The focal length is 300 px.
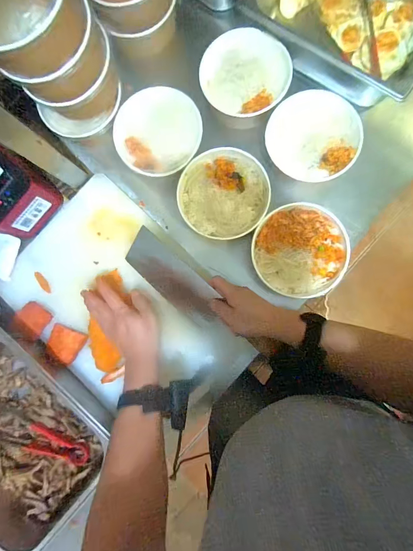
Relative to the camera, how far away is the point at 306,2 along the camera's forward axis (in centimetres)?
57.2

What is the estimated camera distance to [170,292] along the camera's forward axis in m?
0.54

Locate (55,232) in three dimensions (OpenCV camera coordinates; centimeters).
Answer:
(-29.6, -8.5, 57.8)

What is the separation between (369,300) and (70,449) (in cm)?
132.6

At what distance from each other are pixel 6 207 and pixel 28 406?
1.227 ft

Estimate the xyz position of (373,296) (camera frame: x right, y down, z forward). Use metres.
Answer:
(0.772, 0.099, 1.366)

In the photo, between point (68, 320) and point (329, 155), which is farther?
point (68, 320)

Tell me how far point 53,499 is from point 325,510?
0.47 metres

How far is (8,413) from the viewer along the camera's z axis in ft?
1.88

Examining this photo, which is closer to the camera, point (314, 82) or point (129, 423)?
point (129, 423)

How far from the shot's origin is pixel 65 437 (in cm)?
54.2

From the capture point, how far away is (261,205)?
1.722ft

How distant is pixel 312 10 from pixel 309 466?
2.599ft

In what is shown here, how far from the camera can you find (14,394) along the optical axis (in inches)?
23.10

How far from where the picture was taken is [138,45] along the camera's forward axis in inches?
22.13

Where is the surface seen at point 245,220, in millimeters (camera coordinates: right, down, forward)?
(68, -95, 512)

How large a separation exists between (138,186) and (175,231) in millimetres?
132

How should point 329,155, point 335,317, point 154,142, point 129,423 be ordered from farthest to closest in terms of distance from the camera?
point 335,317
point 154,142
point 329,155
point 129,423

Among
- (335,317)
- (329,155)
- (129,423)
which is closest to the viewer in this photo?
(129,423)

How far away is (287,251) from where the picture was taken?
511 millimetres

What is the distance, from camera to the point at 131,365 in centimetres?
45.3

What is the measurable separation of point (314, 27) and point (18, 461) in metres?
1.00
